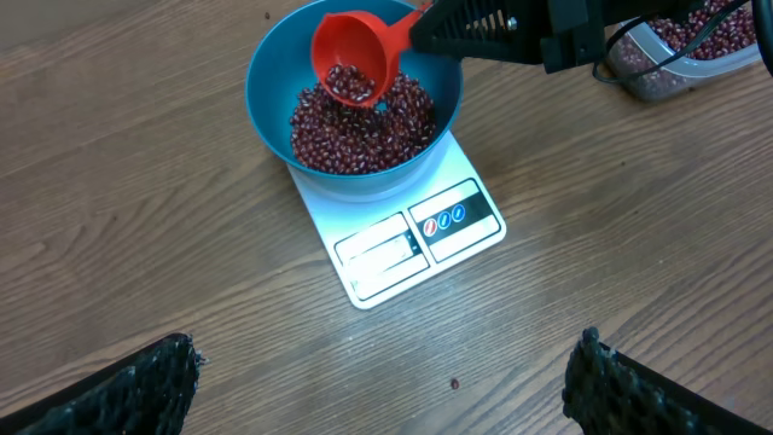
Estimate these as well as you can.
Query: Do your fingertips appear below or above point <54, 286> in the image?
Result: In the image, the fingertips are below point <54, 286>.
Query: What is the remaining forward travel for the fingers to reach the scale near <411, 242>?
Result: About 23.1 cm.
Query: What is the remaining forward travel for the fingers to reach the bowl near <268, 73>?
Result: About 27.4 cm.
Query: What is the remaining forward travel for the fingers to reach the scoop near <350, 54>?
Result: About 23.7 cm.
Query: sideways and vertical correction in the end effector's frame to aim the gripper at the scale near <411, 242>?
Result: The gripper should go 2.0 cm right and 9.9 cm down.
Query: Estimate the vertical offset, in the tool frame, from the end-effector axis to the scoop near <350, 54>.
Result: The up/down move of the end effector in its own frame that lines it up with the scoop near <350, 54> is 5.4 cm up.
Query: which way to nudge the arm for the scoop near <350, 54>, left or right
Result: My answer: left.
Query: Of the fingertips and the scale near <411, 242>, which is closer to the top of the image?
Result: The scale near <411, 242> is closer to the top edge than the fingertips.
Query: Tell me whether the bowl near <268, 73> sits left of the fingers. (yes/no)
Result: Yes.
